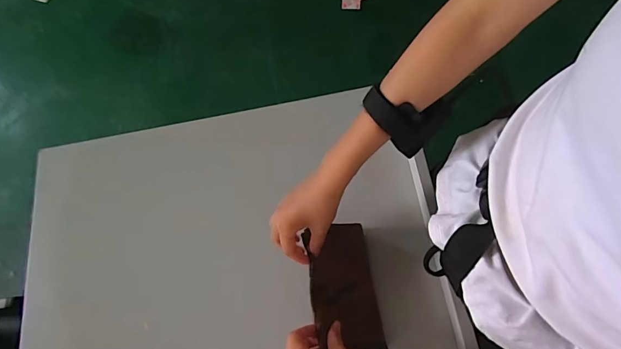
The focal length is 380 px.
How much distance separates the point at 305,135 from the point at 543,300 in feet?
1.401

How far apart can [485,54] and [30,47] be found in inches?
75.83

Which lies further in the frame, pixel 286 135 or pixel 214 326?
pixel 286 135

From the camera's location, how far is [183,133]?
24.43 inches

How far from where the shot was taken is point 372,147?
15.31 inches

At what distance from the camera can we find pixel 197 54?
1534mm

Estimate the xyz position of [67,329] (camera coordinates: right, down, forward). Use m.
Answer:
(-0.373, 0.238, 0.586)

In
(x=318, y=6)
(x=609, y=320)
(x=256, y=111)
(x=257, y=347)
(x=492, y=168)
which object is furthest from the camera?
(x=318, y=6)

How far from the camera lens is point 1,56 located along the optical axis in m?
1.575

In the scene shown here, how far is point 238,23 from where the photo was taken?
5.204 ft

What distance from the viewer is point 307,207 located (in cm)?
42.4

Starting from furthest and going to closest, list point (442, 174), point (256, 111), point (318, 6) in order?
point (318, 6), point (256, 111), point (442, 174)

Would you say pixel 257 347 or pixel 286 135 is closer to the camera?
pixel 257 347

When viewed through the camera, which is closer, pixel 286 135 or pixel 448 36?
pixel 448 36

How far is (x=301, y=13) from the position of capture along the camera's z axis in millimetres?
1598

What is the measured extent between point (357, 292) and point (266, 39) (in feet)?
4.305

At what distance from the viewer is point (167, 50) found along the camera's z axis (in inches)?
62.89

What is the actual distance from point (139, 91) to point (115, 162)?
0.918 m

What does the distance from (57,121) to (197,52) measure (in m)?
0.627

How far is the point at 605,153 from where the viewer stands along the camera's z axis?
0.632 ft

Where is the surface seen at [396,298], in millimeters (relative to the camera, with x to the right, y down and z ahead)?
(116, 168, 507)

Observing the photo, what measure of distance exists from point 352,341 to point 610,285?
0.979 ft

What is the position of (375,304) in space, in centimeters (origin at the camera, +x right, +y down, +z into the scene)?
(8.5, 17.2, 49.6)
